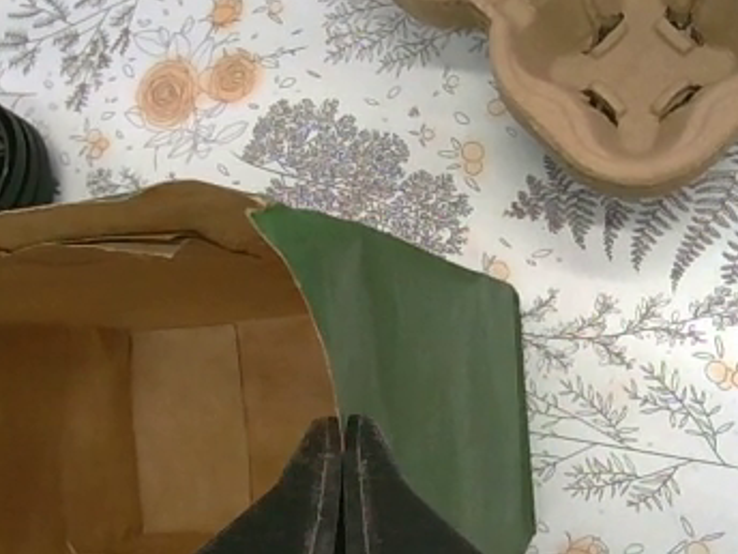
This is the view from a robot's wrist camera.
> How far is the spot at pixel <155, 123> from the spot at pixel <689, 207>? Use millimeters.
283
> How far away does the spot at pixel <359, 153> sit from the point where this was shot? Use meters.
0.430
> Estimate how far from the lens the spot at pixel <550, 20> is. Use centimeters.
35.5
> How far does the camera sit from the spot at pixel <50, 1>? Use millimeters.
512
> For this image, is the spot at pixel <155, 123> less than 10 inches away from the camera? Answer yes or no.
No
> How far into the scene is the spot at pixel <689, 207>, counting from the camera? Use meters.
0.374
